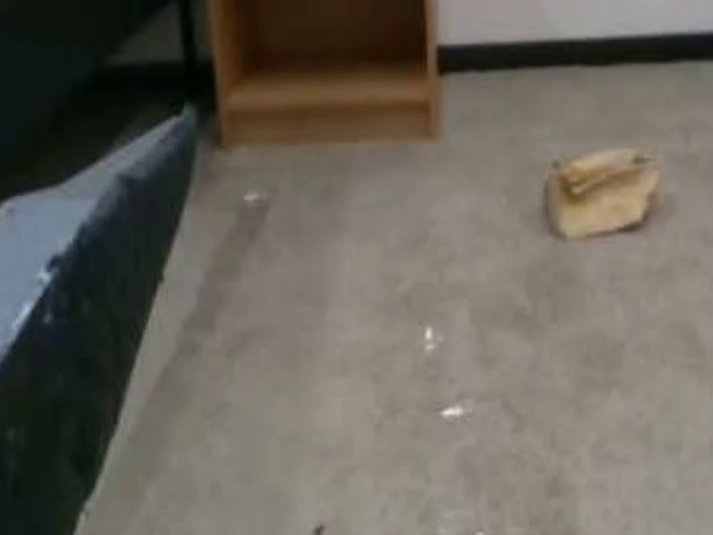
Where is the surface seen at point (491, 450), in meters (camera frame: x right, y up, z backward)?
(0.135, -0.134, -0.771)

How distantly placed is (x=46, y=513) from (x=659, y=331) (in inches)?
34.50

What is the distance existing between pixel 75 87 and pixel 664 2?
117.3 centimetres

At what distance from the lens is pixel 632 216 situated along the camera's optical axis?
1073 mm

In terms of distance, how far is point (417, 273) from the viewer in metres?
1.04

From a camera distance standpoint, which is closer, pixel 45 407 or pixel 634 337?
pixel 45 407

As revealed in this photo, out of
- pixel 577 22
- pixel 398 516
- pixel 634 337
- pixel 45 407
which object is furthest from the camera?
pixel 577 22

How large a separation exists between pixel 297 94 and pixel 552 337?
0.71m

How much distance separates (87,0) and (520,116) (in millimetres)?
769

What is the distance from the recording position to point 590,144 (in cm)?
130.2

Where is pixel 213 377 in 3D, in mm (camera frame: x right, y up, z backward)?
(-158, -90, -904)

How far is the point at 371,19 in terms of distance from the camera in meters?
1.61

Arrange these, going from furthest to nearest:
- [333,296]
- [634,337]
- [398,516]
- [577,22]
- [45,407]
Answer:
[577,22], [333,296], [634,337], [398,516], [45,407]

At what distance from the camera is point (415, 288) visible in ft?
3.32

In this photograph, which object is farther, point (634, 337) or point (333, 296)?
point (333, 296)

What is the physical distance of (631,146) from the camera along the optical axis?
128.6 centimetres

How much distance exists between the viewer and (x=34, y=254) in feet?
0.35

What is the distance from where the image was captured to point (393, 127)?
140.4cm

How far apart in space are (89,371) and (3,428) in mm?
19

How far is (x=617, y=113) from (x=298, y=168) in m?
0.60

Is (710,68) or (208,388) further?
(710,68)

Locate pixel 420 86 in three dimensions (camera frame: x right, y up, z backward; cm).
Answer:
(12.1, 25.1, -140.8)

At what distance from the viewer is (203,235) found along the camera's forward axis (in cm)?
118.3
